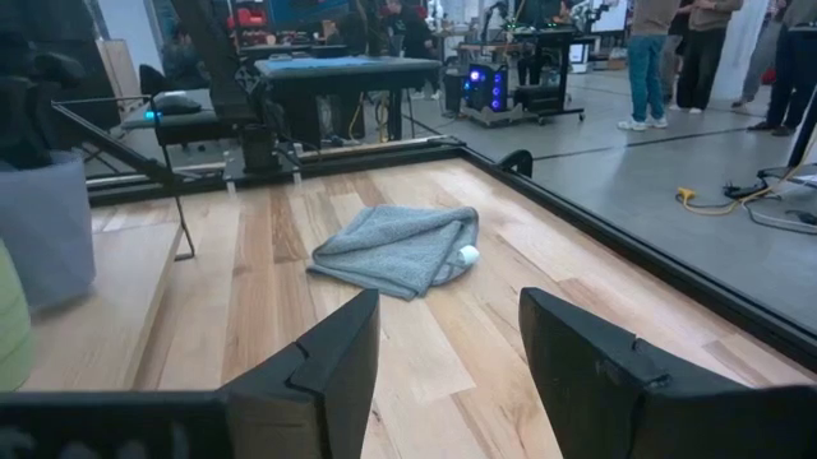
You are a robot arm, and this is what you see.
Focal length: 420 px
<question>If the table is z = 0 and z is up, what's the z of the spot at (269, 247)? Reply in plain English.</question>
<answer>Its height is 0.0cm.</answer>
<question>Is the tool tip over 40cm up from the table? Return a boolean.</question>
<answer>false</answer>
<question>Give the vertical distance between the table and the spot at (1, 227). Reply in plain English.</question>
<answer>Its height is 12.6cm.</answer>
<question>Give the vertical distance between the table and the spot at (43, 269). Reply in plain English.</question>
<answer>Its height is 8.8cm.</answer>
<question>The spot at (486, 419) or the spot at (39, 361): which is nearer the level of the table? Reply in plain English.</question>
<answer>The spot at (486, 419) is lower.</answer>
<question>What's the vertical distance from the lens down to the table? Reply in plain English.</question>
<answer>The camera is at 23.8cm.</answer>
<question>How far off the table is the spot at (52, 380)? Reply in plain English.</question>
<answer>It's 5.0cm up.</answer>
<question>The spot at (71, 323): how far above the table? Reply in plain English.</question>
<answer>It's 4.9cm up.</answer>
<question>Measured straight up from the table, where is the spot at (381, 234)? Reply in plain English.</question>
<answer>It's 2.3cm up.</answer>
